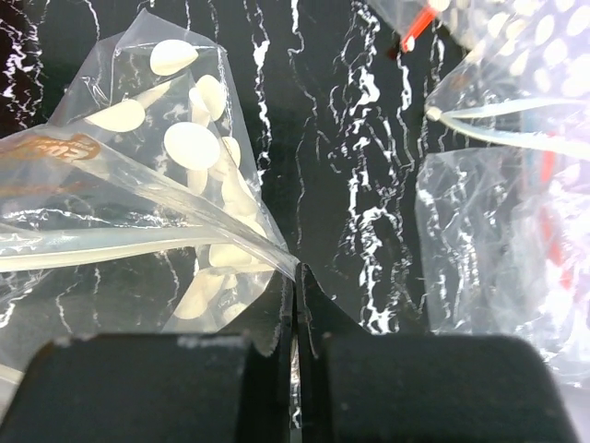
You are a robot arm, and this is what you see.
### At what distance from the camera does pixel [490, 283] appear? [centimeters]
44.4 cm

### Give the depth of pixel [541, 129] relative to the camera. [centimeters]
38.6 cm

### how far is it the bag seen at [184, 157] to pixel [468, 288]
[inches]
14.0 in

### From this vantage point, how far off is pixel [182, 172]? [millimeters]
290 mm

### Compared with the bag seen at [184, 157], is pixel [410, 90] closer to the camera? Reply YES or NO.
NO

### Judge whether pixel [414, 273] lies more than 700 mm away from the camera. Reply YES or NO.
NO

